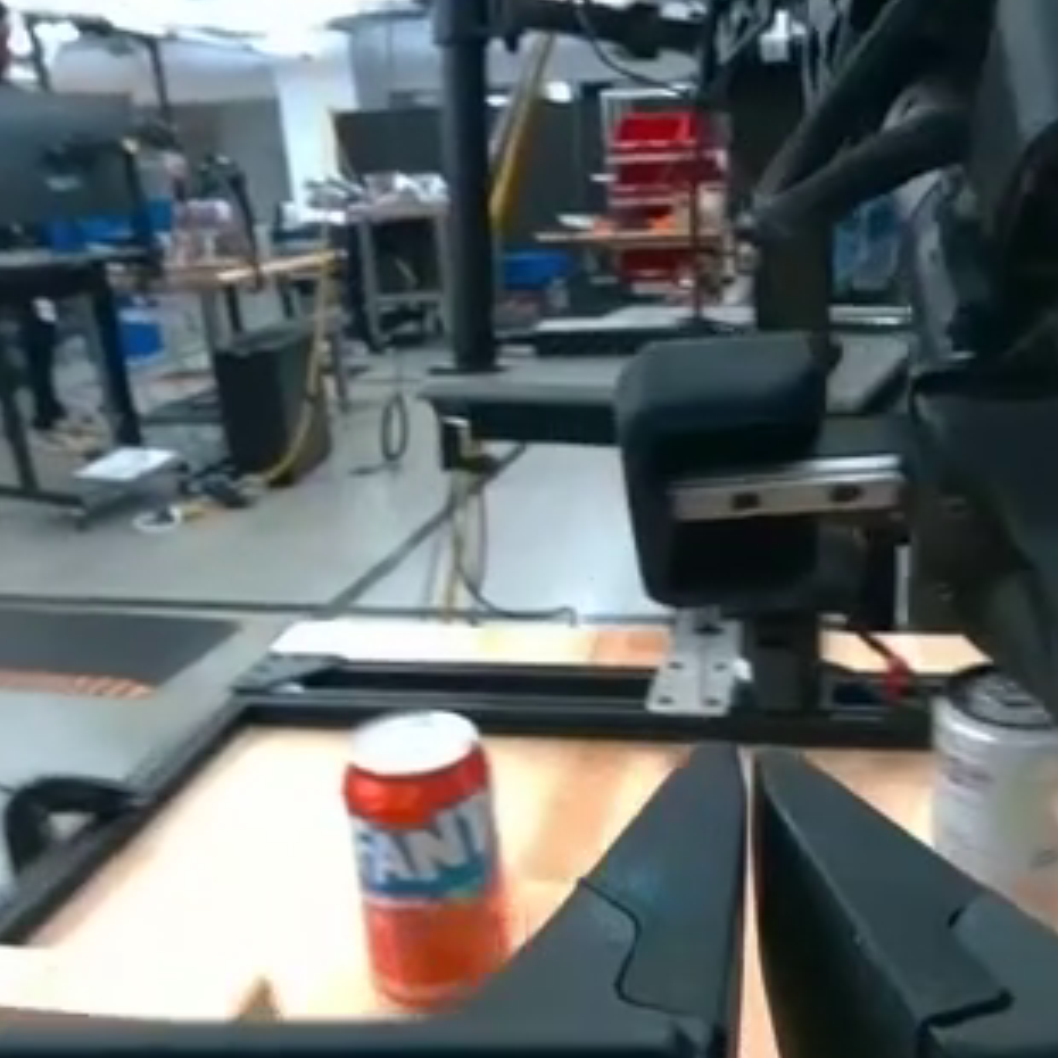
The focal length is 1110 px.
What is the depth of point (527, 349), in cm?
127.6
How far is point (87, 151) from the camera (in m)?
3.792
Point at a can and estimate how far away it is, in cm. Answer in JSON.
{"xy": [418, 766], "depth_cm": 45.6}
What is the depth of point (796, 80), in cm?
52.7
